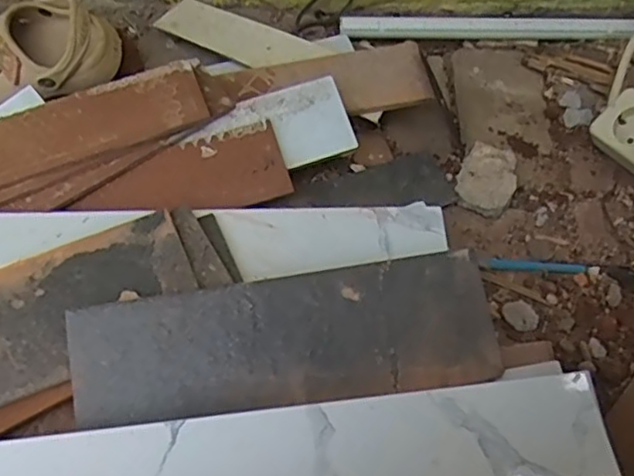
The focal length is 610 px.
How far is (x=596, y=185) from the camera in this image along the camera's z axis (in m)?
0.586

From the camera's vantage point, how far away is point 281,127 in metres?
0.537

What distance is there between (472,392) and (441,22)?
1.459 ft

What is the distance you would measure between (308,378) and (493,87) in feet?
1.278

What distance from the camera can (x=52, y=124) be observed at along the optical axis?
1.679 ft

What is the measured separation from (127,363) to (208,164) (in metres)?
0.191

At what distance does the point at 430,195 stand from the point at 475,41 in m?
0.215

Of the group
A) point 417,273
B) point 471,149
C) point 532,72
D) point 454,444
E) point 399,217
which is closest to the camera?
point 454,444

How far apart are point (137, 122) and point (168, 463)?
0.285 m

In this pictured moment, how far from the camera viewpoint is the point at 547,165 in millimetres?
599

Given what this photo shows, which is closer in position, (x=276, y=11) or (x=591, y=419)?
(x=591, y=419)

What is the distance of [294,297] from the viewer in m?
0.437

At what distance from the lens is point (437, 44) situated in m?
0.679

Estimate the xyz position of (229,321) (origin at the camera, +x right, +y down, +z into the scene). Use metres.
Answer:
(-0.061, 0.058, 0.425)

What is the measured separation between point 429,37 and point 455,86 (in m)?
0.066

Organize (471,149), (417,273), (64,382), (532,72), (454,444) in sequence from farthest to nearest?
1. (532,72)
2. (471,149)
3. (417,273)
4. (64,382)
5. (454,444)

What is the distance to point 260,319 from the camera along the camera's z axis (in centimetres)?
42.8

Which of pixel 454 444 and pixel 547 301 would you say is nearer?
pixel 454 444

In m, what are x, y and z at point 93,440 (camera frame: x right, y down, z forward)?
(-0.127, 0.116, 0.349)

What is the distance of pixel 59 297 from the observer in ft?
1.411

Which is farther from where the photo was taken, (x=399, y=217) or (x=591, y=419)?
(x=399, y=217)

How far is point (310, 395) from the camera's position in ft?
1.373

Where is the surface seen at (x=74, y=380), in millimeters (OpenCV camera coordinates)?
(-157, 93, 398)
